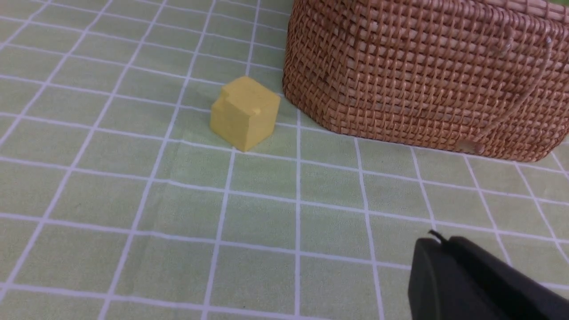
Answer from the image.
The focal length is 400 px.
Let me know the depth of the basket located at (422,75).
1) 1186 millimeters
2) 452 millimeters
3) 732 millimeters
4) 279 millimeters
4

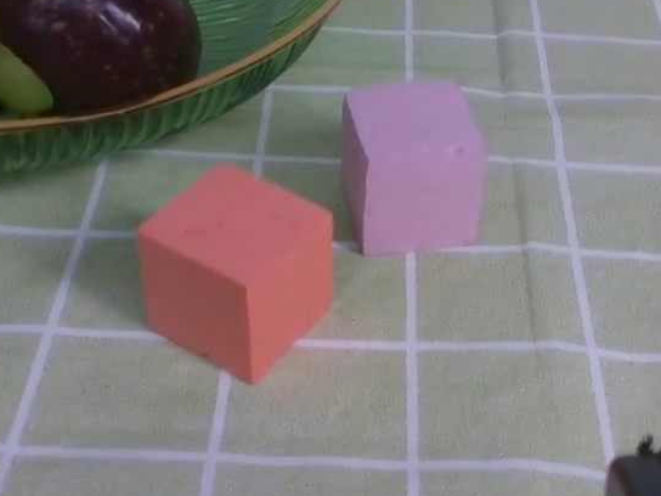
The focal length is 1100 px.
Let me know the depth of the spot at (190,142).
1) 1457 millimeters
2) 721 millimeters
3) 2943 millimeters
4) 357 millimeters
4

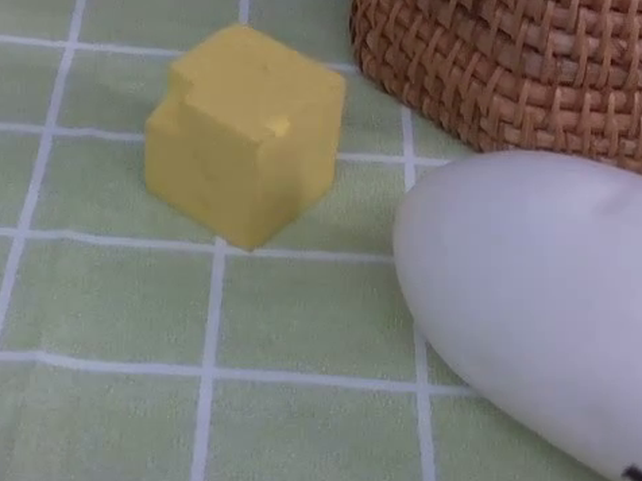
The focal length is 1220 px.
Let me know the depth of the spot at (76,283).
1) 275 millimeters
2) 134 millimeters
1

